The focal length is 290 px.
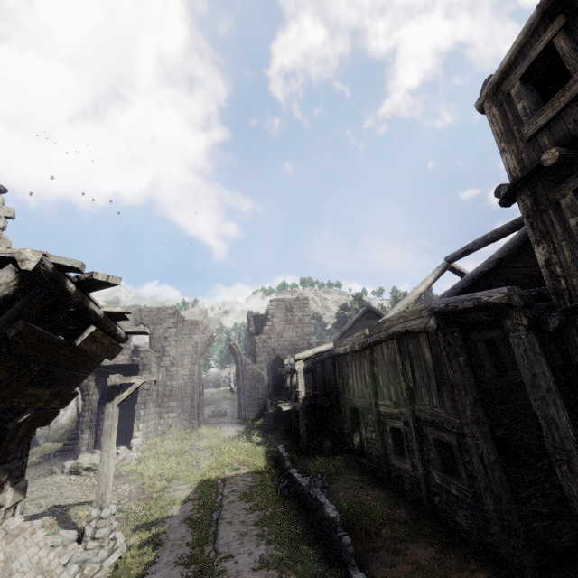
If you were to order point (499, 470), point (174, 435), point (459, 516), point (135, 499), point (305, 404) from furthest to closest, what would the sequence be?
point (174, 435)
point (305, 404)
point (135, 499)
point (459, 516)
point (499, 470)

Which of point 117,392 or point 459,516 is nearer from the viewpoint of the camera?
point 459,516

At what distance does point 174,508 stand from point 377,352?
9161mm

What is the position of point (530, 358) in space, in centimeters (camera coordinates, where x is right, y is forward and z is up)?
(456, 545, -132)

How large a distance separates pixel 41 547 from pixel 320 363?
15.3 metres

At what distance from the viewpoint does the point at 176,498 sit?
431 inches

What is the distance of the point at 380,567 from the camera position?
6477 millimetres

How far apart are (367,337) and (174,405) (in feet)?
61.5

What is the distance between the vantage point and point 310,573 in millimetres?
6281

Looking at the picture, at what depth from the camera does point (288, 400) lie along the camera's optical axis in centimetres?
1862

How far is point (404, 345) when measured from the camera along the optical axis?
962 centimetres

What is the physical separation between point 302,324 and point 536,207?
24.4 m

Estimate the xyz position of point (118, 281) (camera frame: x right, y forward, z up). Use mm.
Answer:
(-2897, 4918, 131)

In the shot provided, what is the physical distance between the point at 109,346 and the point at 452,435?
905 cm

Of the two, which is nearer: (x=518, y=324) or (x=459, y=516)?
(x=518, y=324)

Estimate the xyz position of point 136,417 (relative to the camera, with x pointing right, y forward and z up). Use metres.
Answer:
(-9.91, 18.83, -8.38)

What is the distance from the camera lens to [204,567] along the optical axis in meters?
6.82

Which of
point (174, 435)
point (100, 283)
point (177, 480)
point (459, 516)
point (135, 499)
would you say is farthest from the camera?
point (174, 435)

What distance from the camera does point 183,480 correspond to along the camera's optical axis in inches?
499

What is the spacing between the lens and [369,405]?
12.0 m

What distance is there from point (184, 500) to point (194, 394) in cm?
1515

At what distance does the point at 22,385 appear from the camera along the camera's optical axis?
16.9 ft

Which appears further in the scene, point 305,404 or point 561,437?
point 305,404
